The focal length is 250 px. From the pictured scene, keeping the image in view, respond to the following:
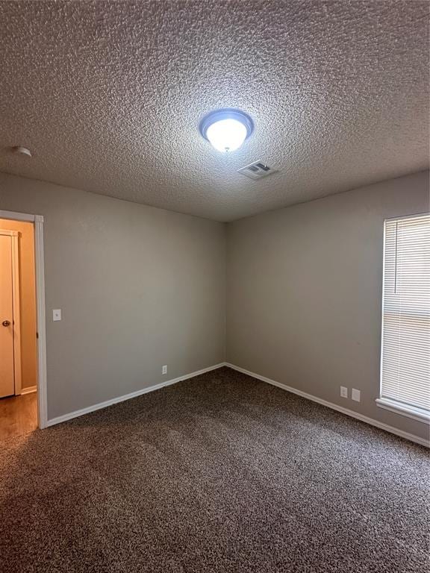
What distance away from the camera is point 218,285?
13.8ft

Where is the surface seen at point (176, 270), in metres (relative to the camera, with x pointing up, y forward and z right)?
(0.24, 3.63, -0.57)

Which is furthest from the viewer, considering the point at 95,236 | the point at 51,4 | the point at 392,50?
the point at 95,236

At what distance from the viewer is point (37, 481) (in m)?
1.85

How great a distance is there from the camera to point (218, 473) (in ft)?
6.36

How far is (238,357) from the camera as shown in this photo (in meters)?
4.12

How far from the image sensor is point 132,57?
1110mm

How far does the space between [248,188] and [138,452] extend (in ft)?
9.12

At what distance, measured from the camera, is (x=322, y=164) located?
2.15 metres

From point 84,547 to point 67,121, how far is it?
2.52 meters

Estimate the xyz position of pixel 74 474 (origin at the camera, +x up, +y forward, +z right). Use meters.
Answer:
(-1.46, 1.92, -1.09)

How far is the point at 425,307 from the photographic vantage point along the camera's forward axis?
7.52 ft

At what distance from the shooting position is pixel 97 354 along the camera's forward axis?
115 inches

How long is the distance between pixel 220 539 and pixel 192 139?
2.55 metres

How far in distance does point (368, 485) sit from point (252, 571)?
110cm

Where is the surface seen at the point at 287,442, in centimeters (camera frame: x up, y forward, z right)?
(-146, 231, 67)

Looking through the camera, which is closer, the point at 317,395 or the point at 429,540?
the point at 429,540

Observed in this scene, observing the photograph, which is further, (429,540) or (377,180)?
(377,180)

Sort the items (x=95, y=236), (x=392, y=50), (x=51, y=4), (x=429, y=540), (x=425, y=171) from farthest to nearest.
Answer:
(x=95, y=236) → (x=425, y=171) → (x=429, y=540) → (x=392, y=50) → (x=51, y=4)

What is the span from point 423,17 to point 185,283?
127 inches

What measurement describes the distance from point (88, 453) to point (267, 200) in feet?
10.6

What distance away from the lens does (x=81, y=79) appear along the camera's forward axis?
1.23 metres

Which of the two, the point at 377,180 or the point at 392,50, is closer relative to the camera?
the point at 392,50
